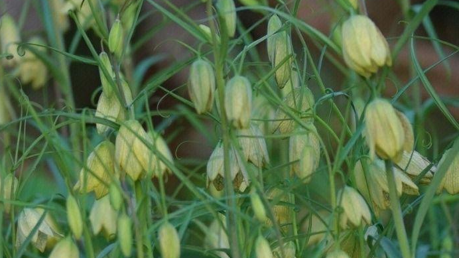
(1) The flower bud at 278,50 is how far from the camera?
A) 78.1 centimetres B) 49.2 centimetres
Solution: A
(2) How far should the jaws open to grab the flower bud at 278,50? Report lengths in cm.
Solution: 1.2 centimetres
(3) How much does the flower bud at 278,50 measure along its longest side?
A) 3.5 centimetres B) 7.2 centimetres
Solution: A
